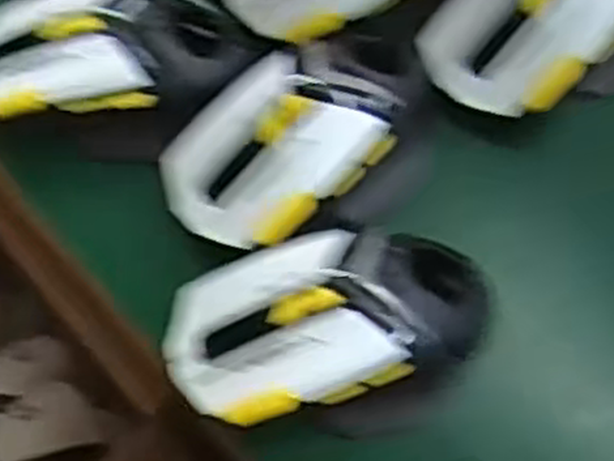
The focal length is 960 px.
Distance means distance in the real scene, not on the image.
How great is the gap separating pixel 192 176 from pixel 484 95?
0.12 meters

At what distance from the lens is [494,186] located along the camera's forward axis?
0.82 m

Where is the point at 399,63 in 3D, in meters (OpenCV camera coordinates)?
(0.037, -0.068, 0.393)

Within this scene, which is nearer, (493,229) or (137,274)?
(137,274)

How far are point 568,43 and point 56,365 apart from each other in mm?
379

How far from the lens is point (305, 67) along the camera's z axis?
380 millimetres

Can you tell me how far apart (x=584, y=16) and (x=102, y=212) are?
0.21 meters

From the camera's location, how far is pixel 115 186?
402 millimetres

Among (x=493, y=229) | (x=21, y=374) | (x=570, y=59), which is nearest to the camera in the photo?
(x=570, y=59)

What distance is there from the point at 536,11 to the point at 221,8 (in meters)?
0.13

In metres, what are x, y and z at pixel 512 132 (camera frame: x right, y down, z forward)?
(0.085, -0.040, 0.399)

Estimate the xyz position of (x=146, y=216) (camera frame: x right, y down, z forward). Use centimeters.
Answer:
(-6.6, -0.6, 39.8)

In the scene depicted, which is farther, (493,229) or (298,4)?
(493,229)

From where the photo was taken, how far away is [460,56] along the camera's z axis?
0.40m

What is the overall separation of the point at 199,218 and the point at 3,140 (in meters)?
0.10

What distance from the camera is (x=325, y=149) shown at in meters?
0.36

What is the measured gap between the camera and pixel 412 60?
400 mm

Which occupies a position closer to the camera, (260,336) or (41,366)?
(260,336)

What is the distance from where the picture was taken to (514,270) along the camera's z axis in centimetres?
79.5

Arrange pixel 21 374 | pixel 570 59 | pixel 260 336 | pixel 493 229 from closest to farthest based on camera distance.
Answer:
pixel 260 336 → pixel 570 59 → pixel 21 374 → pixel 493 229

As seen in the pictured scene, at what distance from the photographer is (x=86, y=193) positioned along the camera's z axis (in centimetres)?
40.4

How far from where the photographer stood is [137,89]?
38.2 centimetres

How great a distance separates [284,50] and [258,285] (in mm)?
100
